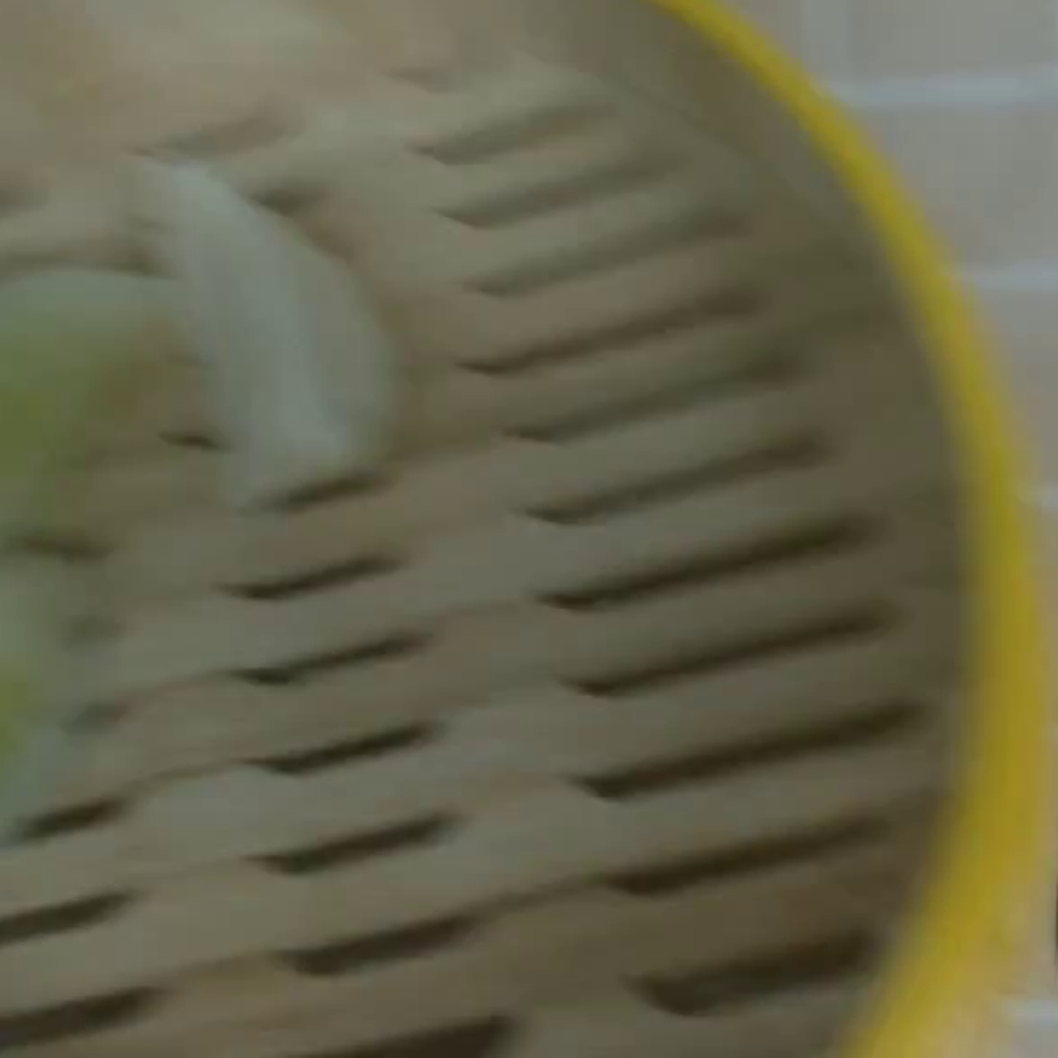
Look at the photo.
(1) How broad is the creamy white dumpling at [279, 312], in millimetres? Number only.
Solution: 29
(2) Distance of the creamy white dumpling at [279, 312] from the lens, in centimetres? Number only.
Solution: 26.9
